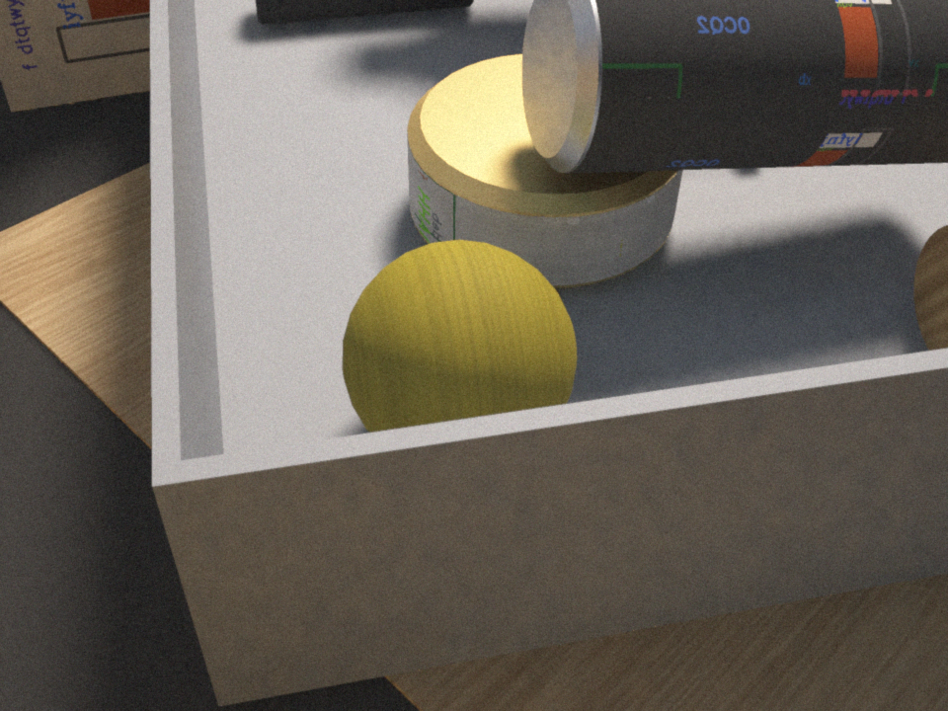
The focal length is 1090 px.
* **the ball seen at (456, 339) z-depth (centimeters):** 23.9
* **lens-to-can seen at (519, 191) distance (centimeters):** 30.4
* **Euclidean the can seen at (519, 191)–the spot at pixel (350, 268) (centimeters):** 6.1
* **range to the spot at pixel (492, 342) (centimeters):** 23.9
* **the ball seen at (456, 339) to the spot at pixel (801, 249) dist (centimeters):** 15.2
